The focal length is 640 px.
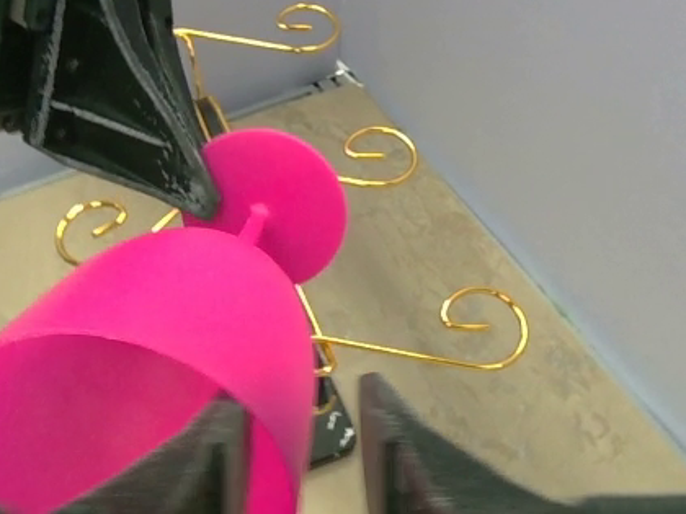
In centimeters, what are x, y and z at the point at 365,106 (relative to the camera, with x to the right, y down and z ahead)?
(3.0, -21.1, 93.3)

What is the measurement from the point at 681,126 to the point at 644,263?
0.141 m

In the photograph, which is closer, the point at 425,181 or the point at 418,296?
the point at 418,296

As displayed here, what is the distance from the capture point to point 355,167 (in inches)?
33.74

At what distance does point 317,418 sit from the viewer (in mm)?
620

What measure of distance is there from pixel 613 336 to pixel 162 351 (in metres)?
0.671

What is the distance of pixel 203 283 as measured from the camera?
161mm

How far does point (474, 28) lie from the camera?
0.736 metres

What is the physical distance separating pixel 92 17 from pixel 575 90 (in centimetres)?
51.6

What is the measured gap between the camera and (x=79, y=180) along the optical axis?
80.3 centimetres

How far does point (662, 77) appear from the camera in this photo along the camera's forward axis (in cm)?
56.6

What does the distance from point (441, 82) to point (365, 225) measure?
0.655 ft

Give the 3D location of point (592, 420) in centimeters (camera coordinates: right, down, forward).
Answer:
(25.9, 17.1, 66.8)

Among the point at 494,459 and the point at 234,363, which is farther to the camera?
the point at 494,459

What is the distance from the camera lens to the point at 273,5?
0.866 meters

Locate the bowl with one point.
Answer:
(152, 354)

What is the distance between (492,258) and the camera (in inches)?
30.91
